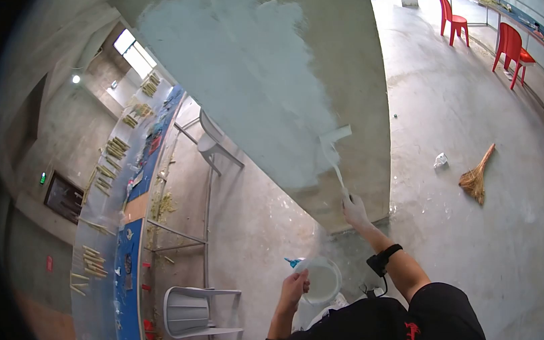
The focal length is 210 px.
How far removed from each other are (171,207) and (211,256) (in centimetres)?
115.5

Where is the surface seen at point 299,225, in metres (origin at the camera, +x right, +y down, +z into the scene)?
(0.231, 0.473, 1.703)

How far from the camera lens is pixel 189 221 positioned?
7.516 ft

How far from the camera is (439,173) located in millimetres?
1286

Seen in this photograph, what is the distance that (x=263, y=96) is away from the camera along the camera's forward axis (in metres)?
0.508

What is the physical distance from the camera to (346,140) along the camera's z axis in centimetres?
65.6

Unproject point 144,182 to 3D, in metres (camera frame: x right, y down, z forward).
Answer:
(-1.246, 0.121, 1.728)

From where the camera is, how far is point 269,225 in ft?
5.975

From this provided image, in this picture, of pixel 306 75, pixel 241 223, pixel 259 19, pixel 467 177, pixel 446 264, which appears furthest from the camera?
pixel 241 223

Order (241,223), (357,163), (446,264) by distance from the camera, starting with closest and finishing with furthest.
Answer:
(357,163), (446,264), (241,223)

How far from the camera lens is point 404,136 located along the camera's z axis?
160.6 cm

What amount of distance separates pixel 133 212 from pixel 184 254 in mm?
863

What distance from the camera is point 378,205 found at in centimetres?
113.3

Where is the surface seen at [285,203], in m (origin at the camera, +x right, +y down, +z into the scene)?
(0.121, 0.313, 1.895)

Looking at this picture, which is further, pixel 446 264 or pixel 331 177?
pixel 446 264

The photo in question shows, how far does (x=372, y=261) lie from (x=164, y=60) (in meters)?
0.752

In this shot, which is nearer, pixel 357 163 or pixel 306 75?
pixel 306 75

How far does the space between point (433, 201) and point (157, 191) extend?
11.988 ft

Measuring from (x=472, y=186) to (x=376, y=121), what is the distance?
1370 millimetres

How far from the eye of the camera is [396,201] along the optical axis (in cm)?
140.6

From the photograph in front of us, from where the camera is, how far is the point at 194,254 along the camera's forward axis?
2.050 meters

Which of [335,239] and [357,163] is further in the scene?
[335,239]

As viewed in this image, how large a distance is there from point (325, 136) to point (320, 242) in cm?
117.4
